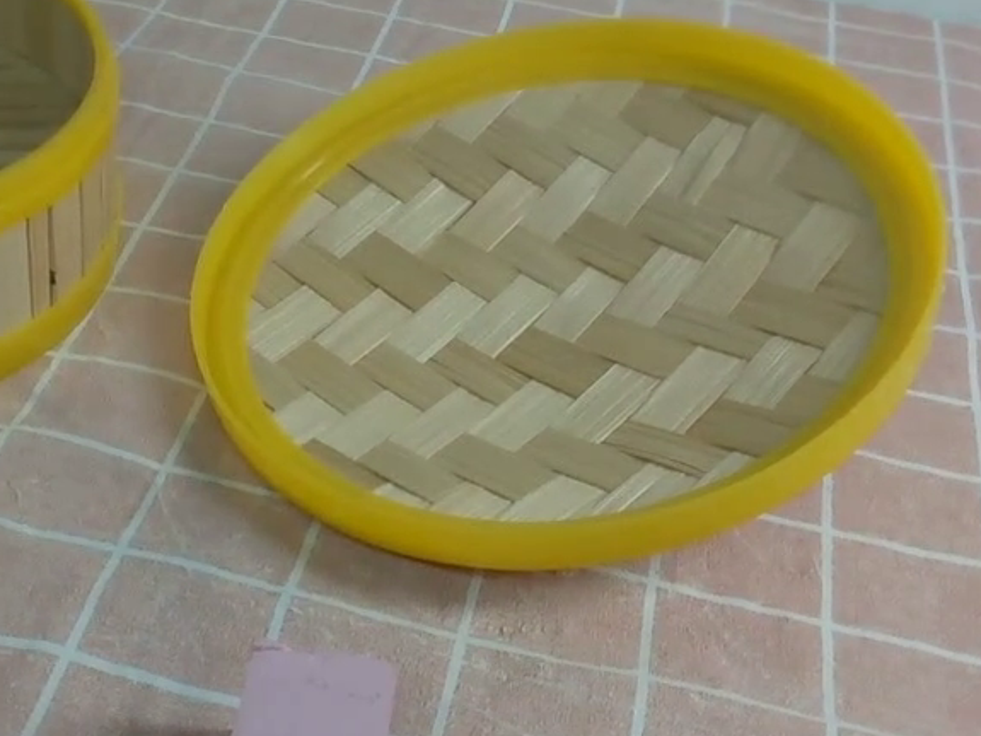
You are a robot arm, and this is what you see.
Operator: If the shallow woven lid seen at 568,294 were tagged 'small' and the pink cube seen at 311,735 tagged 'large', would the tags be wrong?
Robot: yes
Operator: Which side of the pink cube seen at 311,735, left or right, should a spoon go if it must sit between the pink cube seen at 311,735 and the shallow woven lid in the picture?
Robot: right
Operator: Calling sorted(objects, key=lambda o: o.y) on pixel coordinates with y pointing down, which is last, the shallow woven lid or the pink cube seen at 311,735?
Robot: the pink cube
Operator: Sliding the shallow woven lid straight sideways in the image until it meets the pink cube seen at 311,735, which direction would it travel: right or left?
Robot: left
